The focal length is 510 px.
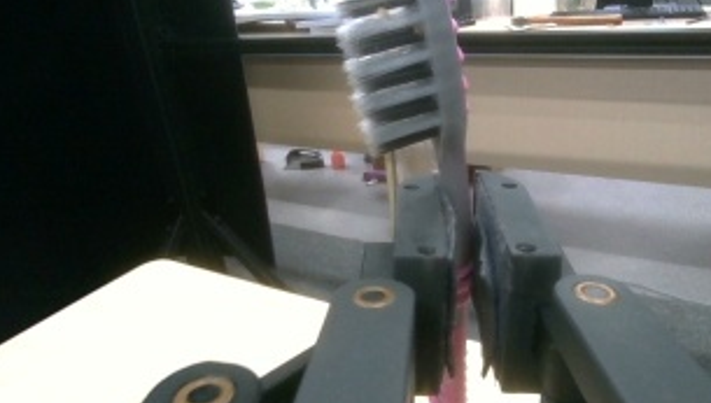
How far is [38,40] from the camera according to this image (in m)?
1.23

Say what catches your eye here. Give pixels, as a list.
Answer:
- pink handle (451, 392)

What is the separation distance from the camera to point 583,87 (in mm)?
1342

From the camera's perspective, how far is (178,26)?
1328 millimetres

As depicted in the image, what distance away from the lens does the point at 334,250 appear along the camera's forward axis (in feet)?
6.25

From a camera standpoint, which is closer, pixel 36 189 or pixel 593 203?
pixel 36 189

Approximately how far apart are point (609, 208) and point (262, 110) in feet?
4.68

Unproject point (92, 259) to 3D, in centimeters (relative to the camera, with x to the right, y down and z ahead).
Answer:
(-68.1, 15.0, 140.3)

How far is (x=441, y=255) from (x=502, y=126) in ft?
5.02

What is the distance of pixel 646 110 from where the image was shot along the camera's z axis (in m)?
1.28

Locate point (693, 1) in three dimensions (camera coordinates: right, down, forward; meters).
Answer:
(1.191, -0.707, 1.636)

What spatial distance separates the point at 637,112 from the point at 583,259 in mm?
558

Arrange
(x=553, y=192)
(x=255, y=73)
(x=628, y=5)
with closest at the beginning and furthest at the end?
(x=628, y=5) → (x=255, y=73) → (x=553, y=192)

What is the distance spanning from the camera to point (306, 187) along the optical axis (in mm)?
2472

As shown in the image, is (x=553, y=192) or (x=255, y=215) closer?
(x=255, y=215)

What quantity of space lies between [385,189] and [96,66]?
1.30 metres

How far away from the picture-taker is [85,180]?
4.448ft

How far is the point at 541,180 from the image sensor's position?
7.350 ft
